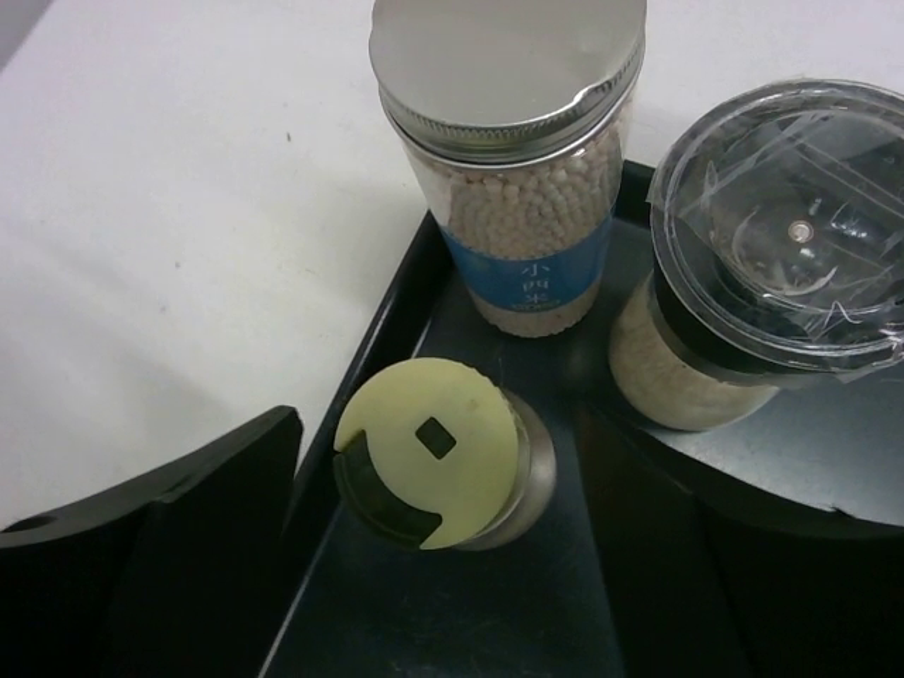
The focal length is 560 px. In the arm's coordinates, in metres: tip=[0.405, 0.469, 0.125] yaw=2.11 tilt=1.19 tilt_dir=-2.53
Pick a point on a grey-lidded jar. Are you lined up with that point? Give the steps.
Grey-lidded jar: pixel (506, 92)
Where the gripper would land if lowered vertically: (435, 416)
Gap right in the picture ≈ 0.027 m
Gap up in the picture ≈ 0.051 m
Picture right, in the arm's axes = (cos(yaw), sin(yaw)) = (cos(2.11), sin(2.11)) = (-0.513, 0.858)
Picture up, in the arm's axes = (-sin(yaw), cos(yaw)) = (-0.858, -0.513)
Move = gap right × picture right + gap up × picture up = 0.027 × (-0.513, 0.858) + 0.051 × (-0.858, -0.513) = (-0.058, -0.003) m
Target = tip + move = (0.405, 0.469) + (-0.058, -0.003) = (0.347, 0.466) m
Length of the move = √((-0.058)² + (-0.003)²) = 0.058 m
Lined up (within 0.02 m)? 0.058 ≥ 0.02, so no
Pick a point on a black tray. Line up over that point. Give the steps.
Black tray: pixel (519, 608)
Where the gripper would land if lowered vertically: (435, 416)
Gap right in the picture ≈ 0.012 m
Gap up in the picture ≈ -0.061 m
Picture right, in the arm's axes = (cos(yaw), sin(yaw)) = (cos(2.11), sin(2.11)) = (-0.513, 0.858)
Picture up, in the arm's axes = (-sin(yaw), cos(yaw)) = (-0.858, -0.513)
Move = gap right × picture right + gap up × picture up = 0.012 × (-0.513, 0.858) + (-0.061) × (-0.858, -0.513) = (0.046, 0.042) m
Target = tip + move = (0.405, 0.469) + (0.046, 0.042) = (0.451, 0.511) m
Length of the move = √(0.046² + 0.042²) = 0.062 m
Already lined up (within 0.02 m)? 0.062 ≥ 0.02, so no
